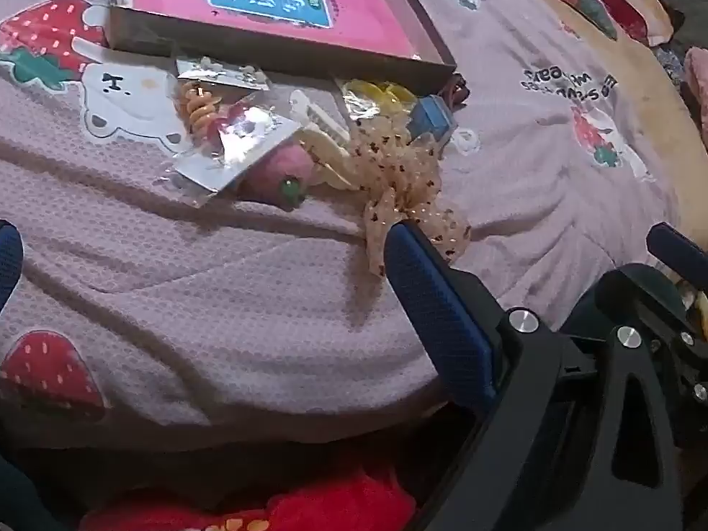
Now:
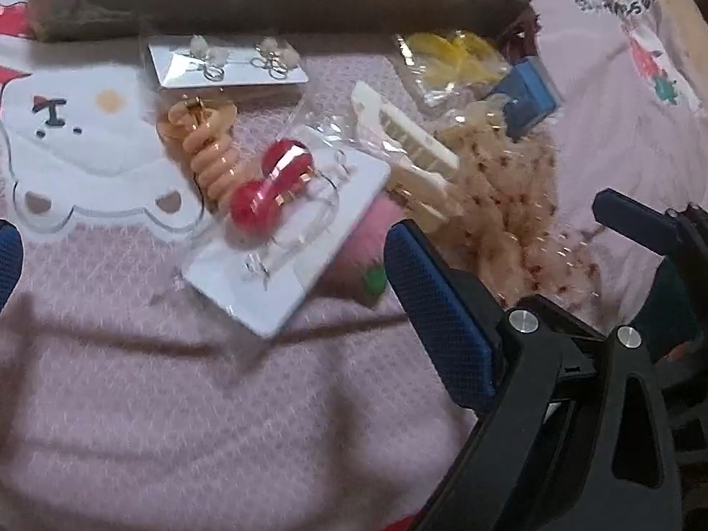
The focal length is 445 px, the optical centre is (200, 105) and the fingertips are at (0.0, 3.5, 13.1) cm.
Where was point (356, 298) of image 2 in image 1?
[277, 204]
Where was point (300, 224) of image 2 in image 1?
[243, 146]
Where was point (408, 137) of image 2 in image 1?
[325, 124]
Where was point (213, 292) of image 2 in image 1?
[189, 174]
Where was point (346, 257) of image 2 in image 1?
[268, 171]
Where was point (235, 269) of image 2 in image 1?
[204, 164]
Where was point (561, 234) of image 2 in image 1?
[445, 209]
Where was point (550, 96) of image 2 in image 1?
[445, 121]
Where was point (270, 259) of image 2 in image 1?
[224, 160]
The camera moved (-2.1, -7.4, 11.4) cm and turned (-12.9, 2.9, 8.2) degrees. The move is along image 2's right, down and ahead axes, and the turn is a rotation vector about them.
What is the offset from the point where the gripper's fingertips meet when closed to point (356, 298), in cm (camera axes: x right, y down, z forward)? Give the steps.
Match in image 1: (277, 204)
Lens distortion: too large to triangulate
Depth by eye ~ 14.1 cm
Right of the camera ~ 5.5 cm
Down from the camera ~ 6.9 cm
From the fingertips = (right, down, depth) - fingertips = (5.5, 6.9, 14.1) - (0.0, 3.5, 13.1) = (5.5, 3.4, 1.0) cm
Between the fingers? no
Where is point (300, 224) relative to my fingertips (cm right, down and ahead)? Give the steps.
Match in image 1: (243, 146)
Lens distortion: small
With the camera's turn undone = (243, 146) rotated by (12.9, -2.9, -8.2) degrees = (219, 41)
Disparity in y = 41 - 224 = -183 px
Pixels from centre = 41 - 105 = -64 px
Depth = (focal length * move down - pixels from centre * move ahead) / disparity = (445 * (-7.4) - (-64) * 11.4) / (-183) = (-3293 - (-729.6)) / (-183) = -2563.4 / (-183) = 14.0 cm
Right of the camera ~ 3.3 cm
Down from the camera ~ 3.9 cm
From the fingertips = (right, down, depth) - fingertips = (3.3, 3.9, 14.0) - (0.0, 3.5, 13.1) = (3.3, 0.4, 0.9) cm
Between the fingers? maybe
